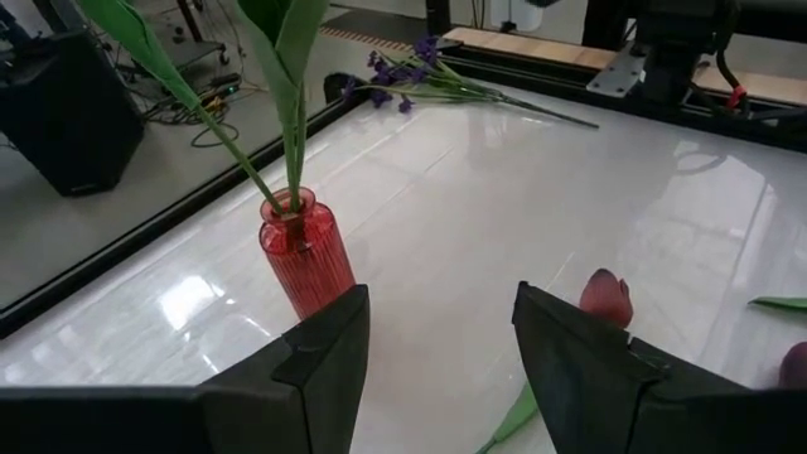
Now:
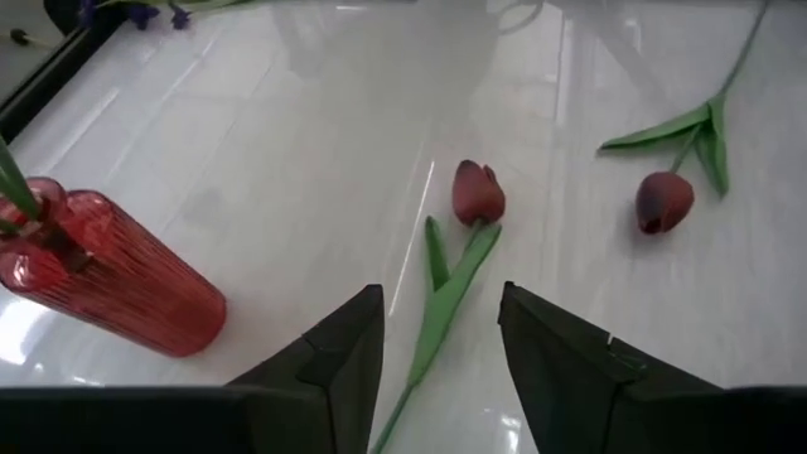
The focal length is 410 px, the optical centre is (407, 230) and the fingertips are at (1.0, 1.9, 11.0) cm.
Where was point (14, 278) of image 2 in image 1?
[266, 242]
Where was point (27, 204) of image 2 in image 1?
[294, 201]
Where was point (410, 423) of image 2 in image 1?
out of view
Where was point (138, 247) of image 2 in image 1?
[333, 251]
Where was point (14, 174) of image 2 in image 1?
[298, 182]
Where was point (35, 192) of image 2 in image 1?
[300, 195]
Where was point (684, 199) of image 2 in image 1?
out of view
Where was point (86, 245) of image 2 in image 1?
[309, 238]
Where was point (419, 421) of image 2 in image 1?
out of view
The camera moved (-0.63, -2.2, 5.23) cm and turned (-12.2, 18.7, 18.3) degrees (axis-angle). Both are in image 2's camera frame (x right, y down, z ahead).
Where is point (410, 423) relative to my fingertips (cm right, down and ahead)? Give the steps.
Match in image 1: out of view, so can't triangulate
Depth: about 24.2 cm
Right of the camera = (x - centre x) * depth / focal length = (410 - 407) * 24.2 / 410 = 0.2 cm
Down from the camera = (y - centre y) * depth / focal length = (423 - 230) * 24.2 / 410 = 11.4 cm
From the fingertips = (right, down, depth) - fingertips = (0.2, 11.4, 24.2) - (1.0, 1.9, 11.0) = (-0.8, 9.5, 13.2) cm
Between the fingers? no
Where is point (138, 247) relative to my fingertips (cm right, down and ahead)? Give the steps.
Match in image 1: (333, 251)
Lens distortion: too large to triangulate
Depth: about 19.7 cm
Right of the camera: about -13.1 cm
Down from the camera: about 0.8 cm
From the fingertips = (right, down, depth) - fingertips = (-13.1, 0.8, 19.7) - (1.0, 1.9, 11.0) = (-14.1, -1.1, 8.7) cm
Between the fingers? no
